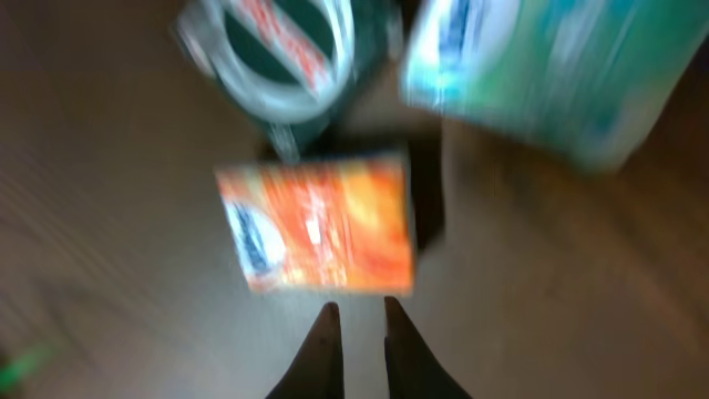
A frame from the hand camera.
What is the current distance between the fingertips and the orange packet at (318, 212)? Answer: 4.9 centimeters.
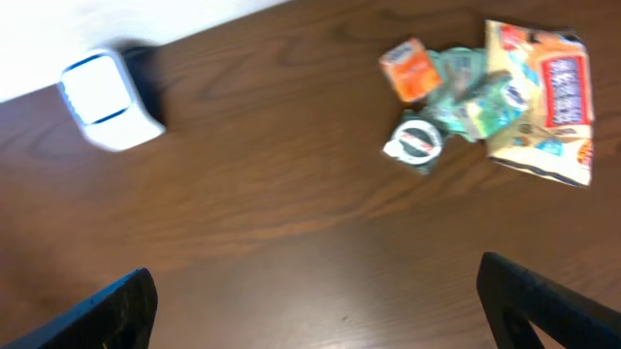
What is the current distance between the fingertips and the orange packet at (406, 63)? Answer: 39.2 centimeters.
